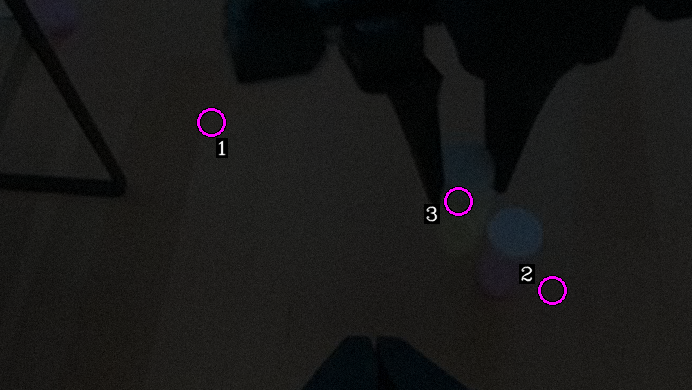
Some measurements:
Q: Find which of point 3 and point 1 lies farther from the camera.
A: point 1
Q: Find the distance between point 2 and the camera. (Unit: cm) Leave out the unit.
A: 39.3
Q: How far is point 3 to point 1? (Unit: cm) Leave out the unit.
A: 20.7
